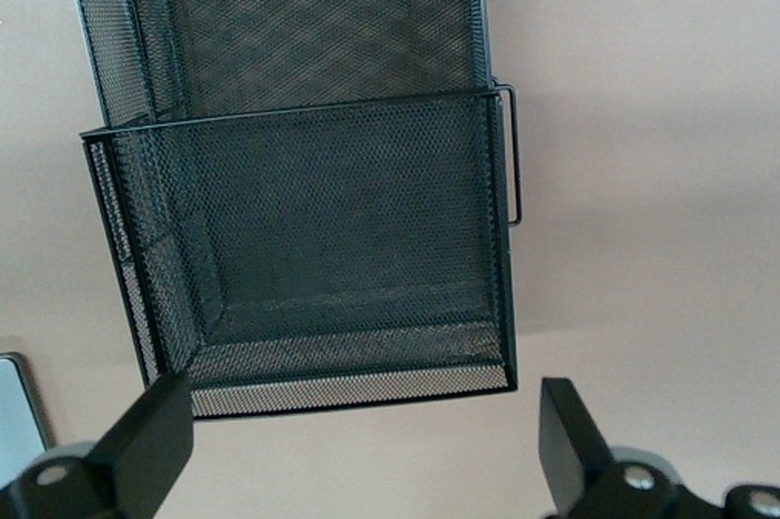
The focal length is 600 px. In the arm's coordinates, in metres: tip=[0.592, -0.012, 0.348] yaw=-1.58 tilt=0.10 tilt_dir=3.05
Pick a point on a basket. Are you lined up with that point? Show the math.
Basket: at (295, 158)
Spot straight below the gripper: (397, 157)
Offset right in the image ≈ -0.087 m
Offset up in the image ≈ -0.001 m
Image right, in the arm's axes = (cos(yaw), sin(yaw)) = (cos(-1.58), sin(-1.58)) = (-0.009, -1.000)
Image up, in the arm's axes = (-sin(yaw), cos(yaw)) = (1.000, -0.009)
Move = offset right × image right + offset up × image up = -0.087 × (-0.009, -1.000) + (-0.001) × (1.000, -0.009) = (0.000, 0.087) m
Target = tip + move = (0.592, -0.012) + (0.000, 0.087) = (0.592, 0.075) m
Distance to move = √(0.000² + 0.087²) = 0.087 m
Lined up (within 0.02 m)? 0.087 ≥ 0.02, so no
